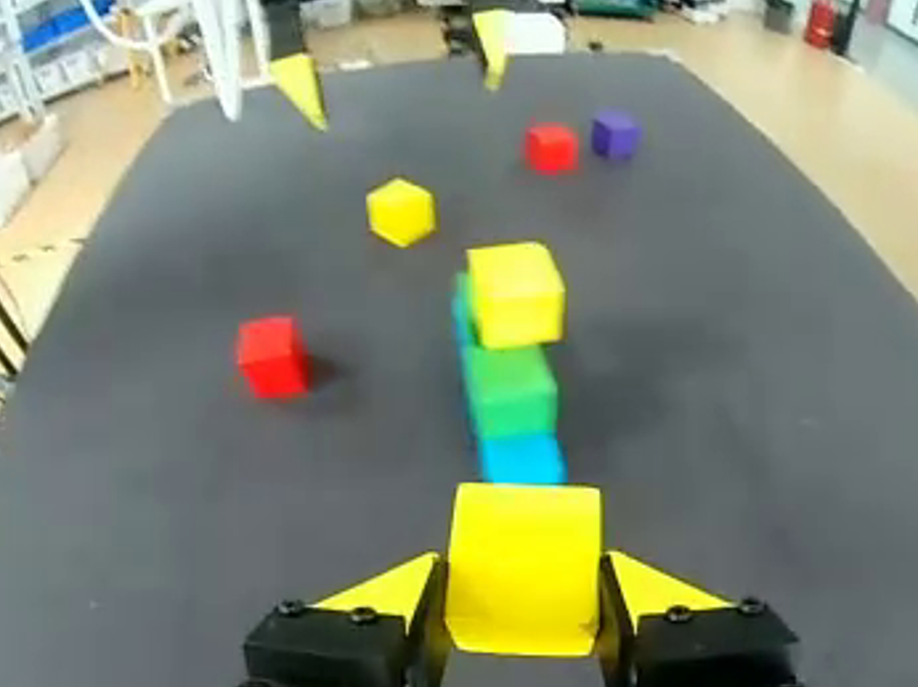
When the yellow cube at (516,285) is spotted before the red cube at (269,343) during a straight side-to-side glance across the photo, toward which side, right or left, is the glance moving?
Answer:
left
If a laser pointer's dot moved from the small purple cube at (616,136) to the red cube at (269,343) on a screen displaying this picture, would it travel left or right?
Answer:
left
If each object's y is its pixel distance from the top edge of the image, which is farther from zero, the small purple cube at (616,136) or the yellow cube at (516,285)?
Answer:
the yellow cube
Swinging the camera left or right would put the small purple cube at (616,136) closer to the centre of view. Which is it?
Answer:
right
